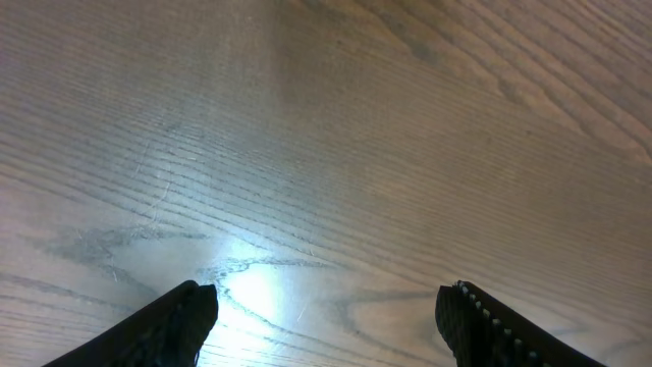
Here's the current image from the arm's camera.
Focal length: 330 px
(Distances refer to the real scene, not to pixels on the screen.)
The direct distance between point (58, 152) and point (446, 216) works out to 11.8 in.
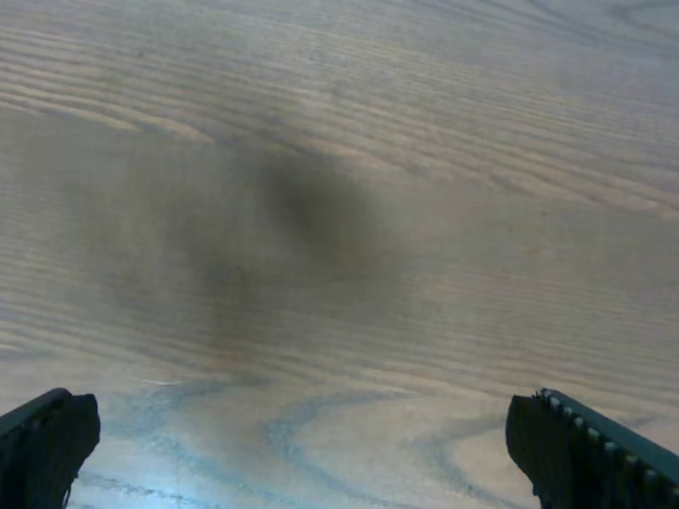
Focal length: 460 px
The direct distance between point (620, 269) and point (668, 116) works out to 7.5 in.
